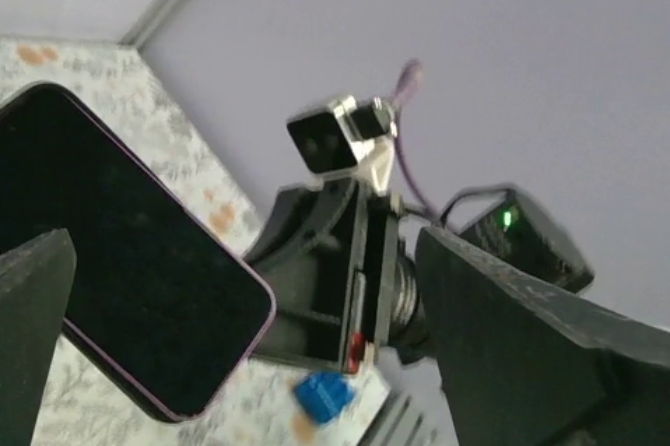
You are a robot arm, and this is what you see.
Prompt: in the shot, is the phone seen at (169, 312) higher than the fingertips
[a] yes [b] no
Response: b

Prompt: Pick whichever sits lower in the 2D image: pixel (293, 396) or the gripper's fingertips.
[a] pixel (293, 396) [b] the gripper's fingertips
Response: a

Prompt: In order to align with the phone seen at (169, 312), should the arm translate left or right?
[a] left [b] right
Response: a

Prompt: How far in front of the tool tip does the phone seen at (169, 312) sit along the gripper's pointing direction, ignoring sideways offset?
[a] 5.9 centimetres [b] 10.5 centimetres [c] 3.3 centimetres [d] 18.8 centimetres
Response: c

